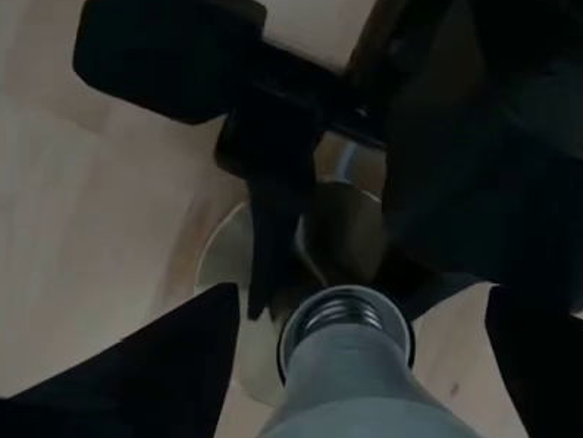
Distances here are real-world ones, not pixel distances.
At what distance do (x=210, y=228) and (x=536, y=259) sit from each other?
5.75 inches

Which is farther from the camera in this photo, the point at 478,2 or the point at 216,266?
the point at 216,266

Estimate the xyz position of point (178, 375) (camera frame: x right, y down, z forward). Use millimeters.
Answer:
(-18, 24, 76)

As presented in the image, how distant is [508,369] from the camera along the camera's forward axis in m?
0.094

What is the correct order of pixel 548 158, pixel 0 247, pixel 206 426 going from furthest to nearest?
pixel 0 247, pixel 206 426, pixel 548 158

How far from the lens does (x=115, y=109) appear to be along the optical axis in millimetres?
197

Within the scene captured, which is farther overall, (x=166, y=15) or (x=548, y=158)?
(x=166, y=15)

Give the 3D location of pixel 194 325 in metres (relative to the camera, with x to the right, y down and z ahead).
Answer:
(-0.017, 0.018, 0.083)

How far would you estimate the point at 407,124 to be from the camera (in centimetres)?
9.9

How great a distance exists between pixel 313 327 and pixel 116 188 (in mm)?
111

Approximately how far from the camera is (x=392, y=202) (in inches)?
3.56

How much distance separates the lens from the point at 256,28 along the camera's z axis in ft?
0.373

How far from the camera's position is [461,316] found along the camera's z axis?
8.64 inches

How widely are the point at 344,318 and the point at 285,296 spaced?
3.9 cm

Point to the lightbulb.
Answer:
(347, 394)

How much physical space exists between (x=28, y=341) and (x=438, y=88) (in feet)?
0.627

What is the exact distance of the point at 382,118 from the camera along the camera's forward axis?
135 millimetres

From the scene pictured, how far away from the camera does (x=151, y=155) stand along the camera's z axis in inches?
7.88
